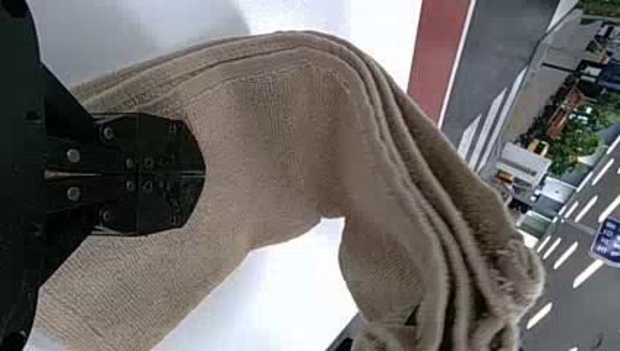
> Checking: how far is point [617, 129] from my camera right now? I need it in centimetres.
Point [617, 129] sits about 970cm away.
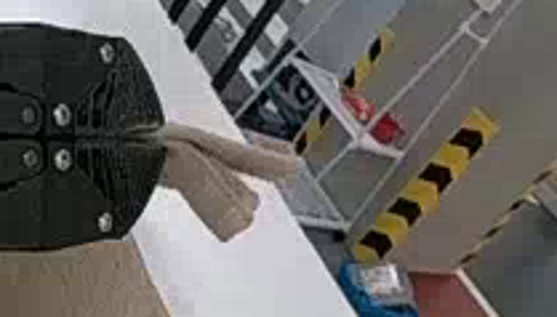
> Checking: how far is point [94, 11] from my camera right now? I need it in centimetres.
Point [94, 11] sits about 64cm away.
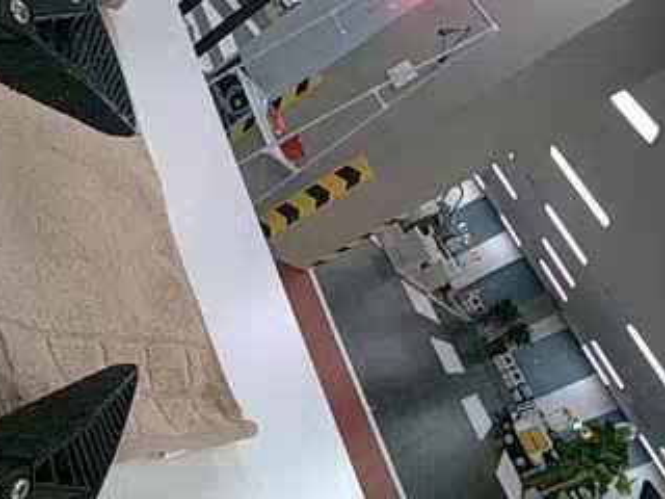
> Checking: how far is point [537, 391] from my camera right now? I need it in centimetres.
Point [537, 391] sits about 1301cm away.
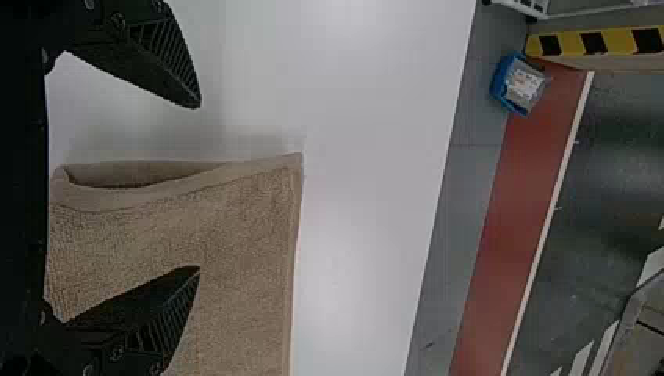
> Checking: how far is point [520, 162] from my camera right now? I need it in centimetres.
Point [520, 162] sits about 210cm away.
